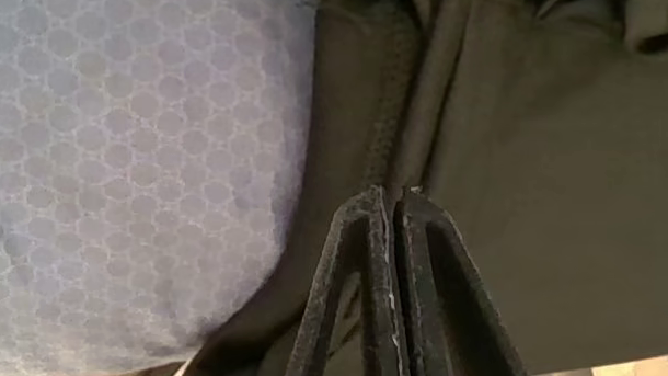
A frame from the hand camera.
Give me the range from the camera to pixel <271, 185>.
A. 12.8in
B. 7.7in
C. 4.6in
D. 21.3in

B

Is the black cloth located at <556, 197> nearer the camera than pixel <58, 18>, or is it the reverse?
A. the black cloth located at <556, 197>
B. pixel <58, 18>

B

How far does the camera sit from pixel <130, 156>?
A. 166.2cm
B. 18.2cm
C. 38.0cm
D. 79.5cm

B

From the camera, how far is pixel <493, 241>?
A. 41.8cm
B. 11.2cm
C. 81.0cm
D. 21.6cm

D

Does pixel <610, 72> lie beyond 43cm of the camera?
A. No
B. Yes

A

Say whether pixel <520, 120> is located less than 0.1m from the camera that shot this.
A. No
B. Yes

A

